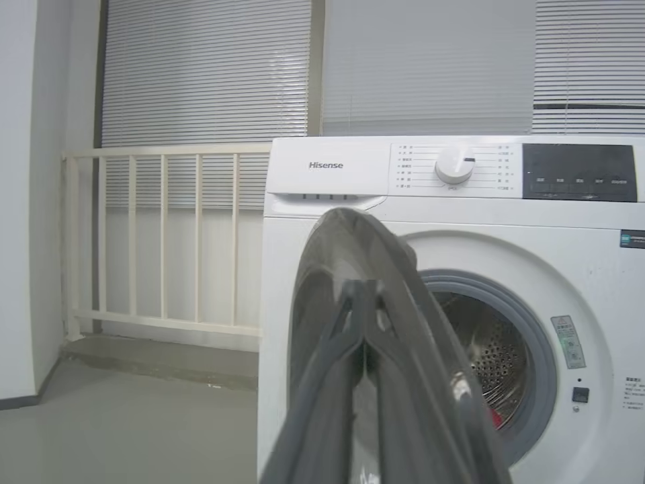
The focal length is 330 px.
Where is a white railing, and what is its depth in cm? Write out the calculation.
Pixel: (81, 156)
Edges: (166, 146), (168, 328)
Size in pixels = sqrt((168 - 166)**2 + (328 - 146)**2) = 182 px
Real size ~ 79.5 cm
Distance = focal length * real size / size in pixels = 330 * 79.5 / 182 = 144.1 cm
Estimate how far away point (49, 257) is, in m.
1.340
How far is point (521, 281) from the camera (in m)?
0.483
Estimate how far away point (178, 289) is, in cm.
145.3
